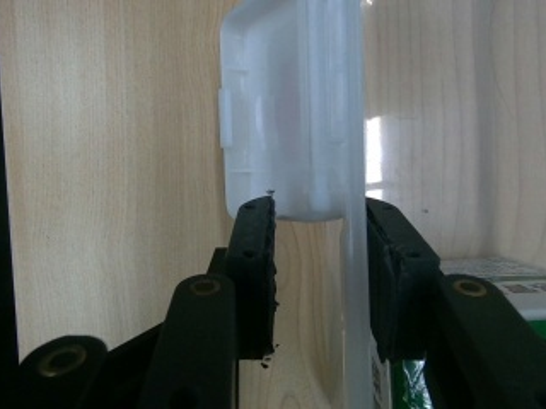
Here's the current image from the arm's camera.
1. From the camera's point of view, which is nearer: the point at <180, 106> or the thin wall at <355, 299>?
the thin wall at <355, 299>
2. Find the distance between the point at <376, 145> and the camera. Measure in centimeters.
approximately 17.6 cm
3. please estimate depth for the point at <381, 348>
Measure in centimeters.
approximately 8.1 cm
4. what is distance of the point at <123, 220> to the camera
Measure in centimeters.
approximately 18.2 cm
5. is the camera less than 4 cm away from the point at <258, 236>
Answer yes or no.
no
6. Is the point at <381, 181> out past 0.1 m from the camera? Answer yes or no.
yes
